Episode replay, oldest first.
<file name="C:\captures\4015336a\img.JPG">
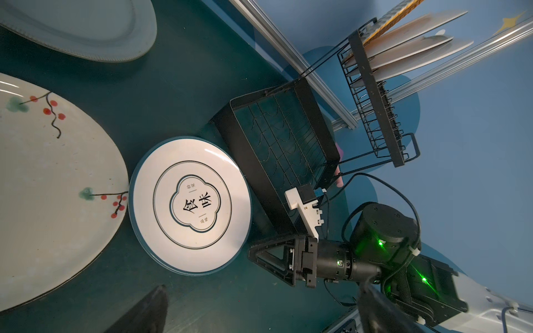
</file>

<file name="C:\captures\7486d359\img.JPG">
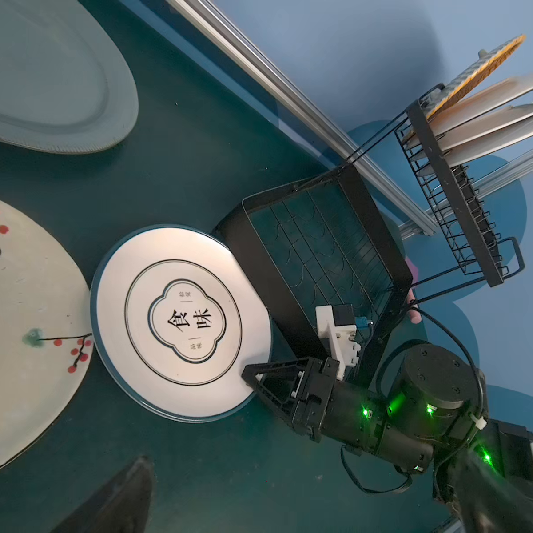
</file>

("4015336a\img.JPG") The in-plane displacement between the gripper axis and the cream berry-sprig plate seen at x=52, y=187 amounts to 21.0 cm left and 0.1 cm up.
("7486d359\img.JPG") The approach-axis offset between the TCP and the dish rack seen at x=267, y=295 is 27.6 cm.
